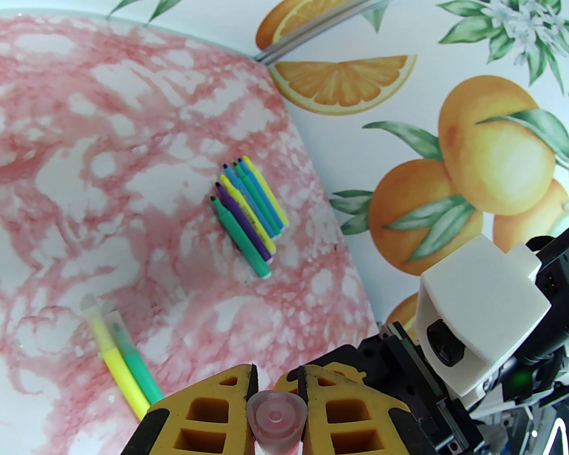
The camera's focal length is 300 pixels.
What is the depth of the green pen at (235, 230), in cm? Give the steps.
True size ≈ 12.1 cm
Edge pixels: (211, 196), (267, 277)
Size in the image = sqrt((267 - 211)^2 + (277 - 196)^2) = 98 px
Distance from the camera = focal length * true size / size in the image = 300 * 12.1 / 98 = 37.0 cm
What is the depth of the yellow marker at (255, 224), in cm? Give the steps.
True size ≈ 12.1 cm
Edge pixels: (221, 175), (275, 252)
Size in the image = sqrt((275 - 221)^2 + (252 - 175)^2) = 94 px
Distance from the camera = focal length * true size / size in the image = 300 * 12.1 / 94 = 38.6 cm
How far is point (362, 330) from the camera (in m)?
0.597
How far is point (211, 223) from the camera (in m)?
0.341
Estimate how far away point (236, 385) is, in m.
0.076
